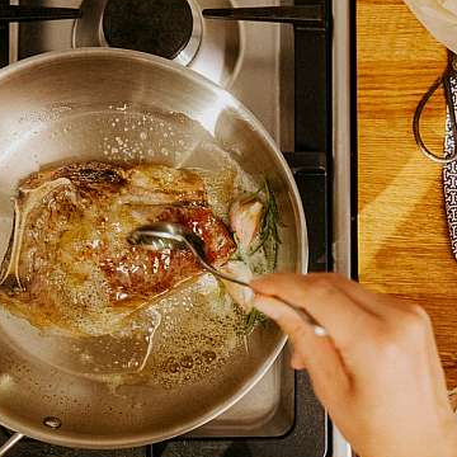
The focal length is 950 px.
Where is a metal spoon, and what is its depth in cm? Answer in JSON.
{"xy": [197, 248], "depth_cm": 70.2}
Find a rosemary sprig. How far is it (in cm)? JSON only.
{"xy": [269, 229], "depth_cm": 71.3}
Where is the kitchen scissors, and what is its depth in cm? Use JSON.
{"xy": [452, 113], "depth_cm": 75.6}
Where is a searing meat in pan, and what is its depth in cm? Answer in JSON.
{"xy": [94, 245], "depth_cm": 72.1}
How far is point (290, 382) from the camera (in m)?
0.74
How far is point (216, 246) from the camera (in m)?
0.71
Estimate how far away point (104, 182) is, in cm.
72.1
